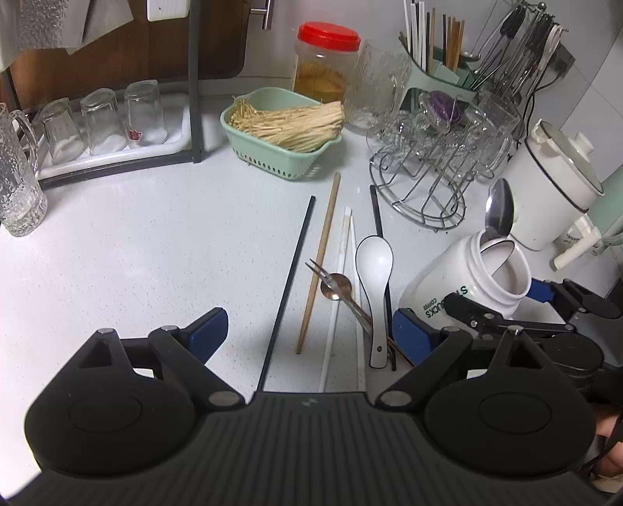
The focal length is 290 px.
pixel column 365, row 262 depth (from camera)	32.0 cm.
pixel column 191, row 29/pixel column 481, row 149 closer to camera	Pixel column 191, row 29.
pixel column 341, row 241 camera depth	32.6 cm.
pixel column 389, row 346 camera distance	27.1 cm.
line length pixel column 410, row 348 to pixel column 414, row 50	43.9 cm.
